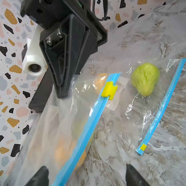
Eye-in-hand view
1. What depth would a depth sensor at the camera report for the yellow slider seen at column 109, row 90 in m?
Approximately 0.107 meters.
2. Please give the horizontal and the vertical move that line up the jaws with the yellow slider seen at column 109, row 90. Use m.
0.021 meters to the right and 0.049 meters up.
